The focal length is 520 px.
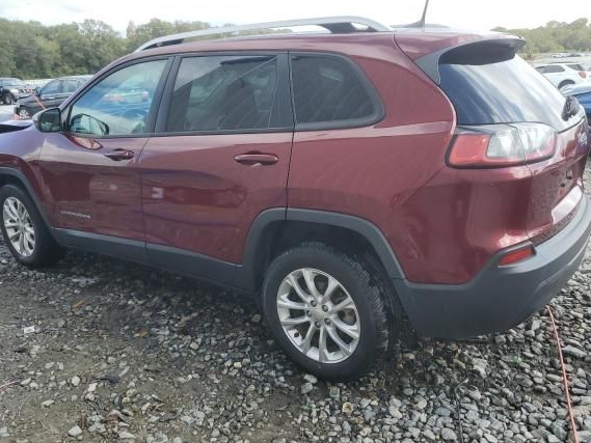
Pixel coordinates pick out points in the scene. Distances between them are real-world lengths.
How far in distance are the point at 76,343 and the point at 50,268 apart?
1.39m

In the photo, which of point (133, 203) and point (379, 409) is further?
point (133, 203)

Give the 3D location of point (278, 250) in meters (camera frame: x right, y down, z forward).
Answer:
(-0.09, 0.16, 2.81)

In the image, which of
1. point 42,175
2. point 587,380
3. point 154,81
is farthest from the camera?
point 42,175

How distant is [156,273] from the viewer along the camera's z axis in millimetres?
4114

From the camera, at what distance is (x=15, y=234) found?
435 cm

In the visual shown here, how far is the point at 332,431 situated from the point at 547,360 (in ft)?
4.22

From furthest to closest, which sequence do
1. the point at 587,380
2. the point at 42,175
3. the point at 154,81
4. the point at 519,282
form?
the point at 42,175, the point at 154,81, the point at 587,380, the point at 519,282

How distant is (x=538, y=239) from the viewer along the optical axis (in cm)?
224

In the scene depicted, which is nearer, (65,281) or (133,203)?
(133,203)

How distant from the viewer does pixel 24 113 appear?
679 inches

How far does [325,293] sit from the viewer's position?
8.44ft

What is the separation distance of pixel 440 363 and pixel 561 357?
2.06 feet

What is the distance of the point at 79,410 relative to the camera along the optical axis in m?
2.55

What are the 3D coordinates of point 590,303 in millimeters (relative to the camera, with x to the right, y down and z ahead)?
(1909, 531, 3375)

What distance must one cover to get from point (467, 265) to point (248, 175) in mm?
1150

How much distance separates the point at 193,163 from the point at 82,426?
143 cm

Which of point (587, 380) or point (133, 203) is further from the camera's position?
point (133, 203)

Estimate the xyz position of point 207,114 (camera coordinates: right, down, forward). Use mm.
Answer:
(-498, -604, 2928)

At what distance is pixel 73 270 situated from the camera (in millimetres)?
4261

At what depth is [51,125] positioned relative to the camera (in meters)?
3.74

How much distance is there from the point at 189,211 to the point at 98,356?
1.00m

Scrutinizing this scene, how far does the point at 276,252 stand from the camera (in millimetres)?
2814
